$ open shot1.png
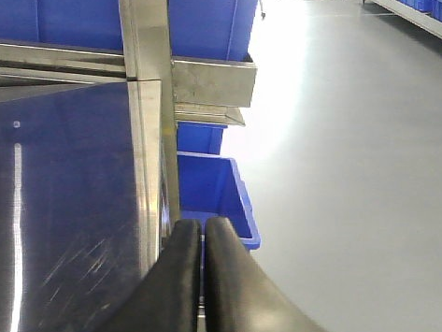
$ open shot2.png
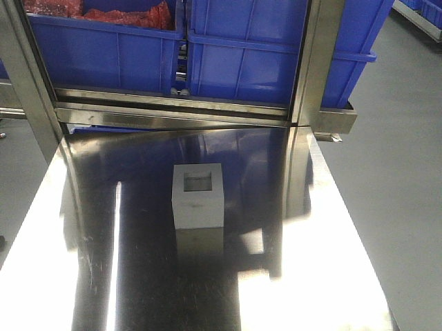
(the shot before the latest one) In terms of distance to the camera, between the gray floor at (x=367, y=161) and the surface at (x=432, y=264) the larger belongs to the gray floor at (x=367, y=161).
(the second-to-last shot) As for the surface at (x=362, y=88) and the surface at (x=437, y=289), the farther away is the surface at (x=362, y=88).
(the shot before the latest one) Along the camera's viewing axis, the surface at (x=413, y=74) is 2.9m out.
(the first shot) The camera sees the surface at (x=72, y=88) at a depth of 0.6m.
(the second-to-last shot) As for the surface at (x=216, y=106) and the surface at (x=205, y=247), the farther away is the surface at (x=216, y=106).
